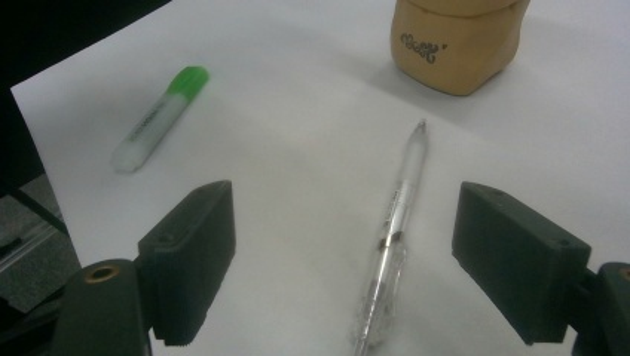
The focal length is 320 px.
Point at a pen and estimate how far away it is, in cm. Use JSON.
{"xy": [134, 150], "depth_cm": 24.9}
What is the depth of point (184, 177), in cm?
23.6
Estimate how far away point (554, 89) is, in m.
0.21
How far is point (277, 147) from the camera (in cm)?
23.3
